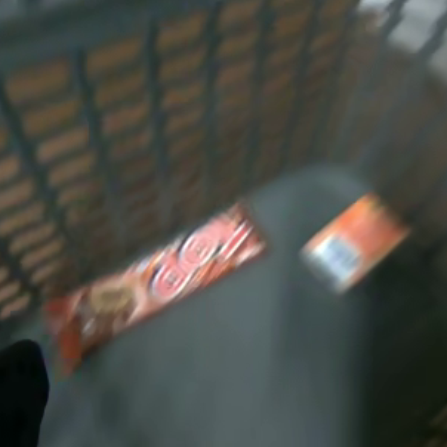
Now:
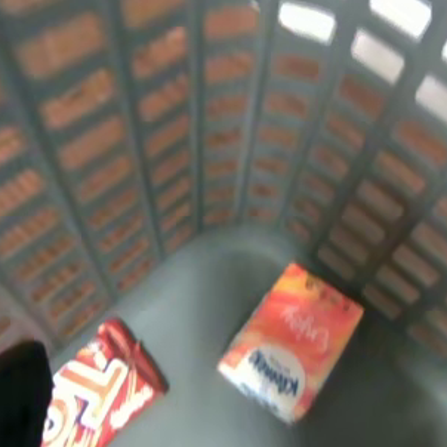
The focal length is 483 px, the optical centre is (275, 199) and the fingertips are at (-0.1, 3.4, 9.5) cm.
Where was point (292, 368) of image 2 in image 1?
[354, 253]
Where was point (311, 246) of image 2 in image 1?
[382, 185]
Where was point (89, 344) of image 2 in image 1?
[232, 208]
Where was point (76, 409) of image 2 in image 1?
[216, 247]
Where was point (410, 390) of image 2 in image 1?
[429, 298]
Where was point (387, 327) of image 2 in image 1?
[421, 253]
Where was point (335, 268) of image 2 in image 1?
[395, 203]
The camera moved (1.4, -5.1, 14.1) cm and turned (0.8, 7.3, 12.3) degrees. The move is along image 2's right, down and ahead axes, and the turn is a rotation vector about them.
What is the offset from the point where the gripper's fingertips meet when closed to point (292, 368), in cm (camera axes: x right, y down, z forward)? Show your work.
Same point in image 1: (354, 253)
Lens distortion: small
Without the rotation = (354, 253) rotated by (-0.8, -7.3, -12.3) degrees = (303, 248)
Parallax in y = 248 - 368 = -120 px
Pixels from centre = 248 - 199 = 49 px
Depth = (focal length × move down - pixels from centre × move ahead) / parallax = (483 × (-5.1) - 49 × 14.1) / (-120) = (-2463.3 - 690.9) / (-120) = -3154.2 / (-120) = 26.3 cm
Right of the camera = (x - centre x) × depth / focal length = (292 - 275) × 26.3 / 483 = 0.9 cm
Down from the camera = (y - centre y) × depth / focal length = (368 - 199) × 26.3 / 483 = 9.2 cm
From the fingertips = (right, down, depth) - fingertips = (0.9, 9.2, 26.3) - (-0.1, 3.4, 9.5) = (1.0, 5.8, 16.8) cm
Between the fingers? no
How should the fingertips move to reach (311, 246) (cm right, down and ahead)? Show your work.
Same point in image 1: (382, 185)
Lens distortion: small
Without the rotation = (382, 185) rotated by (-0.8, -7.3, -12.3) degrees = (315, 176)
Parallax in y = 176 - 246 = -70 px
Pixels from centre = 176 - 199 = -23 px
Depth = (focal length × move down - pixels from centre × move ahead) / parallax = (483 × (-5.1) - (-23) × 14.1) / (-70) = (-2463.3 - (-324.3)) / (-70) = -2139 / (-70) = 30.6 cm
Right of the camera = (x - centre x) × depth / focal length = (311 - 275) × 30.6 / 483 = 2.3 cm
Down from the camera = (y - centre y) × depth / focal length = (246 - 199) × 30.6 / 483 = 3.0 cm
From the fingertips = (right, down, depth) - fingertips = (2.3, 3.0, 30.6) - (-0.1, 3.4, 9.5) = (2.4, -0.4, 21.1) cm
Between the fingers? no
